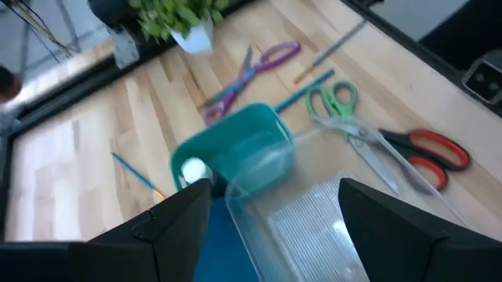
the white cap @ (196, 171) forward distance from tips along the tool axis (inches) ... 5.7
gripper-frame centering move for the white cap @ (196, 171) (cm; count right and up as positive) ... -7.0, -6.4
